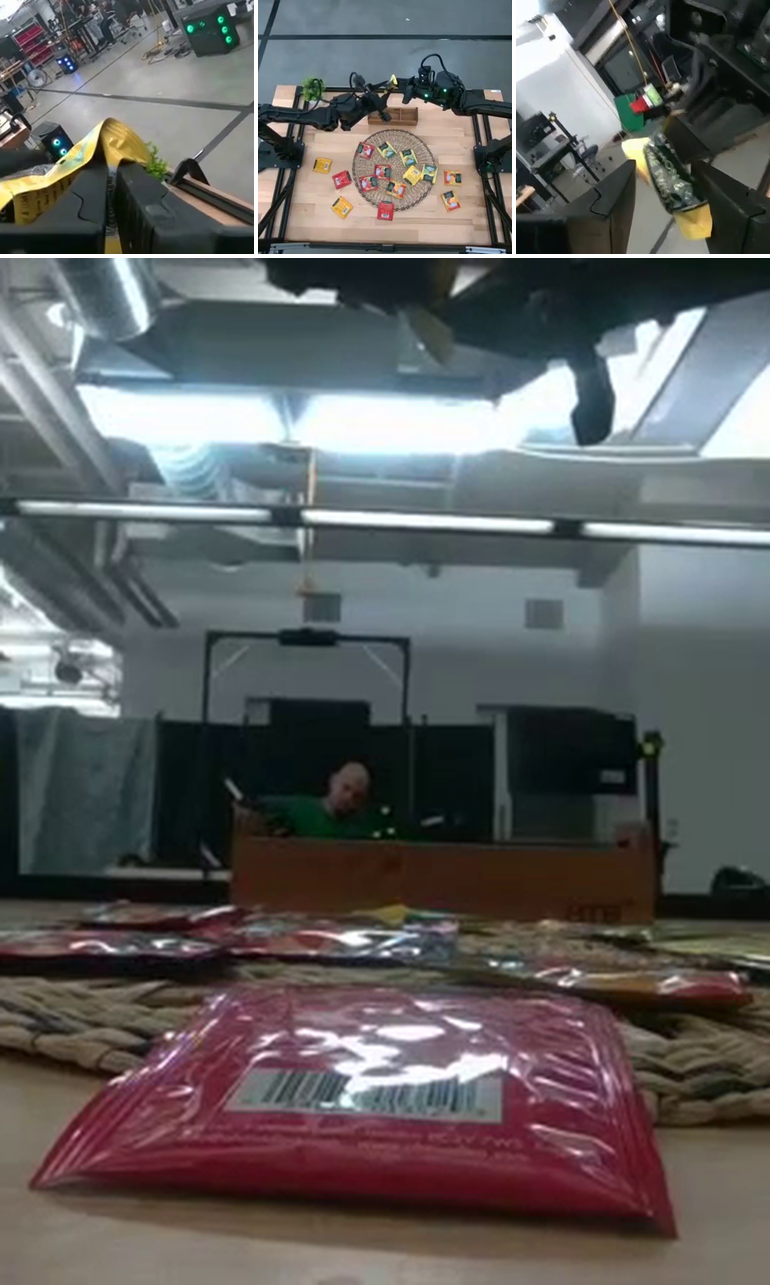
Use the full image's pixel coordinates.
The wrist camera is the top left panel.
estimated depth of the spot at pixel column 114, row 47	5.70m.
est. distance the spot at pixel column 199, row 149 to the spot at pixel column 114, row 47	4.05m.
camera range to the spot at pixel column 51, row 101	4.89m.
sensor-to-spot at pixel column 118, row 25 distance	5.37m.
real distance the spot at pixel column 51, row 101 to the spot at pixel column 118, row 25	1.97m.
camera range to the spot at pixel column 20, row 0	4.63m.
est. distance the spot at pixel column 212, row 159 to the spot at pixel column 20, row 0	4.34m.
the spot at pixel column 240, row 72 camera depth	2.78m.
